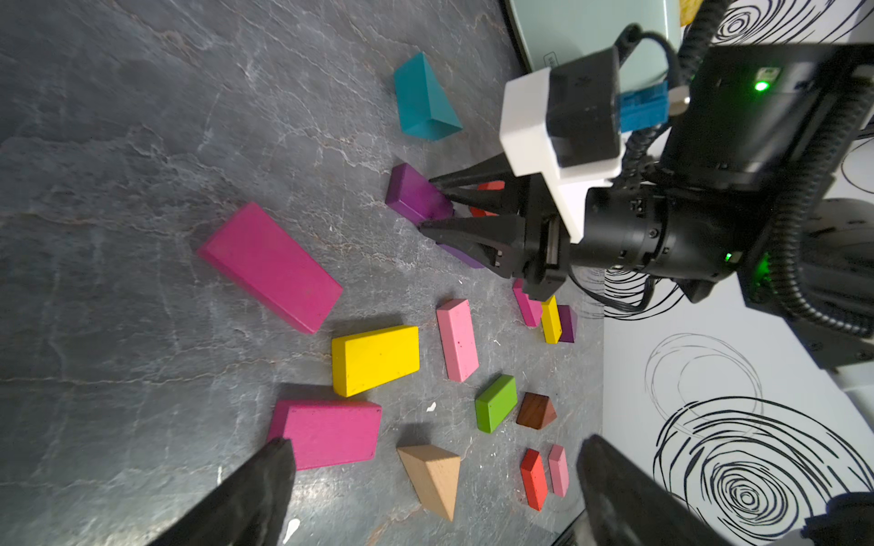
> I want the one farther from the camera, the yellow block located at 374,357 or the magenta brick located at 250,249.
yellow block
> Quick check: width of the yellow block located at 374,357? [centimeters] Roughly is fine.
3
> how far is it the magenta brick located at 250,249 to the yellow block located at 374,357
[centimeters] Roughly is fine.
9
